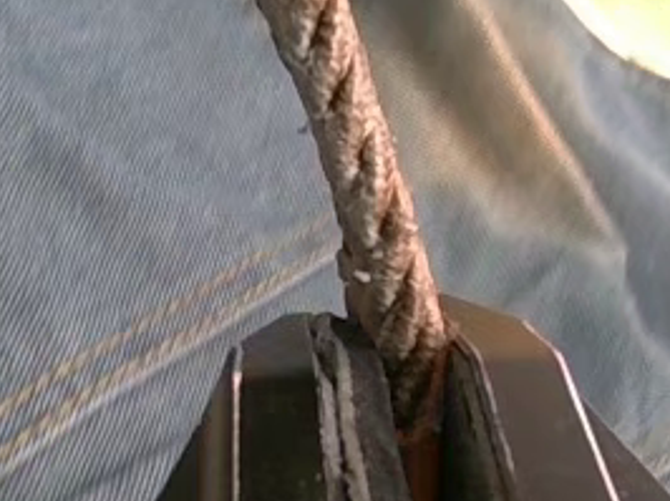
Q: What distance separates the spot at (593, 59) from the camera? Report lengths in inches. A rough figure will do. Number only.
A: 16
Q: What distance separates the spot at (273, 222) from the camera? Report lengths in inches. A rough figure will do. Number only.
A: 9
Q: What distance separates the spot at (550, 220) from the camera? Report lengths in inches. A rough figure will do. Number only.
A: 12
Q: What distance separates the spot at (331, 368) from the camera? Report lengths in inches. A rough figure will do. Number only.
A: 3
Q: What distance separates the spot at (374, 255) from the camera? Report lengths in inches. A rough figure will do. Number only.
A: 3
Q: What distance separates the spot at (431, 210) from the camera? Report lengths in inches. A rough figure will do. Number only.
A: 11
